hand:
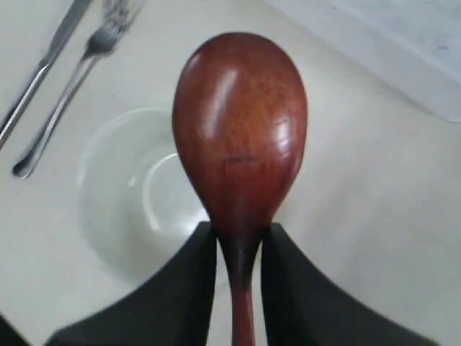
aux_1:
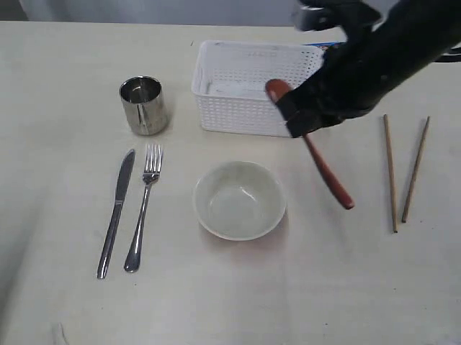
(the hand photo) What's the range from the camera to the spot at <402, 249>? ~24.5 centimetres.
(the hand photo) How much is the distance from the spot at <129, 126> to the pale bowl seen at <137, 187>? ~5.7 centimetres.
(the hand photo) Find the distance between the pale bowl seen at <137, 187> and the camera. ~28.4 centimetres.
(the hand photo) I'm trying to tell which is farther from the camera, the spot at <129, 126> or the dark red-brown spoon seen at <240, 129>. The spot at <129, 126>.
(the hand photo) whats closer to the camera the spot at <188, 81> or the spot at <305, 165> The spot at <188, 81>.
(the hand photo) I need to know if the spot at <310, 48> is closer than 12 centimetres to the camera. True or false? False.
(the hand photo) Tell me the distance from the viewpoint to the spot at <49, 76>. ~32.2 centimetres.
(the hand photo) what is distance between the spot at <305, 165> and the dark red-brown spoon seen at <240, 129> ~17.0 centimetres.
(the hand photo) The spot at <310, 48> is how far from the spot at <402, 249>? ~15.6 centimetres.
